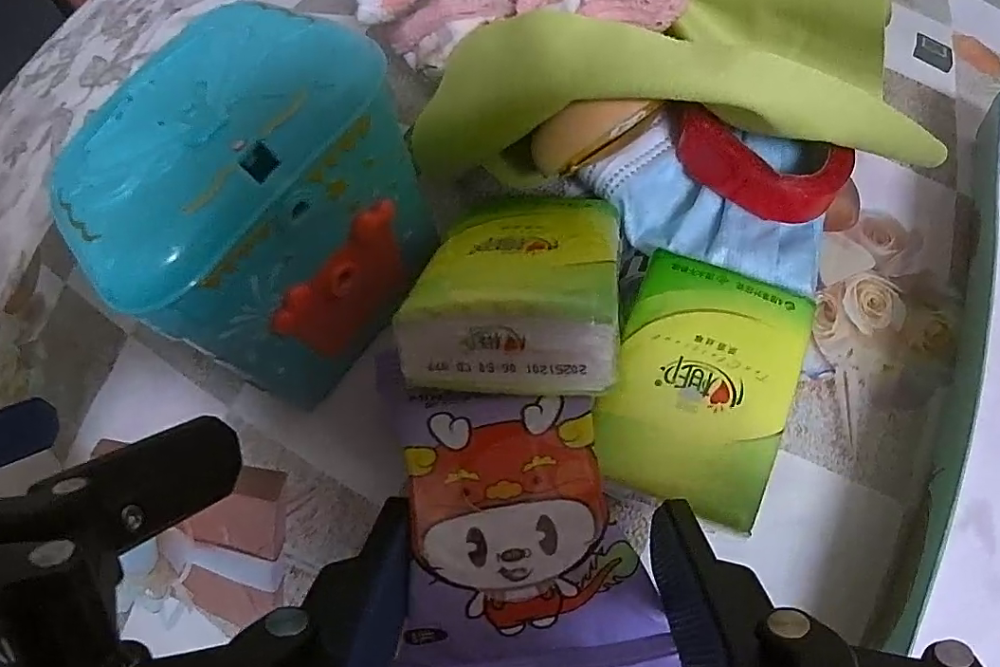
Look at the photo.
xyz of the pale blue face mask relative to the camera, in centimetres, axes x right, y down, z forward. (4.8, -3.7, 15.8)
